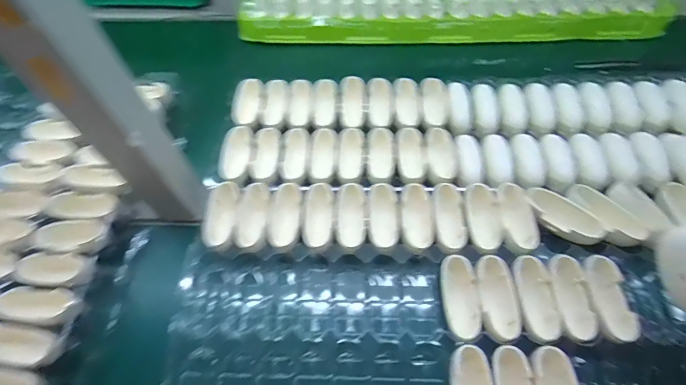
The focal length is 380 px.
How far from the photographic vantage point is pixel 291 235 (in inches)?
14.10

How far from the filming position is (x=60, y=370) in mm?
311

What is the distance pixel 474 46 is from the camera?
0.53m

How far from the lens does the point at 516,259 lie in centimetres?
33.7

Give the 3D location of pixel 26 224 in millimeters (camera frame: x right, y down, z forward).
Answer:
(-307, 31, 368)

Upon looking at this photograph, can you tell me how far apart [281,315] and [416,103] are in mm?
274

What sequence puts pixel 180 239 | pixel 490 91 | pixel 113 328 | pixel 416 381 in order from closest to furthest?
pixel 416 381, pixel 113 328, pixel 180 239, pixel 490 91

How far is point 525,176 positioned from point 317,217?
219 mm

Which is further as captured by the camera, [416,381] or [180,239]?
[180,239]

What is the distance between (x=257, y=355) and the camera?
32.4 centimetres

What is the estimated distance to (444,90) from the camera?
44.3 cm

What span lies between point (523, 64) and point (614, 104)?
0.15 meters

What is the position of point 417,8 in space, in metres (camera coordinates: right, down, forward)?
(0.107, -0.264, 0.545)

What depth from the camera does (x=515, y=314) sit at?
1.037 ft

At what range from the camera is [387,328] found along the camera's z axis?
32.8 centimetres

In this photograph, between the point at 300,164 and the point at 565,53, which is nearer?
the point at 300,164

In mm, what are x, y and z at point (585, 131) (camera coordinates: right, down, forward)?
(272, -68, 427)

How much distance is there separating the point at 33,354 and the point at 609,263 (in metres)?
0.48

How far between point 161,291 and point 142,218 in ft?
0.25

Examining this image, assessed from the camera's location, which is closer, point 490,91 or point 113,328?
point 113,328

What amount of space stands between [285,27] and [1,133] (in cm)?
38.0

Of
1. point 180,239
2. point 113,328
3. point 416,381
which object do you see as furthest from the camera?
point 180,239

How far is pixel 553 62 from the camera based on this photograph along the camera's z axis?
0.53 metres
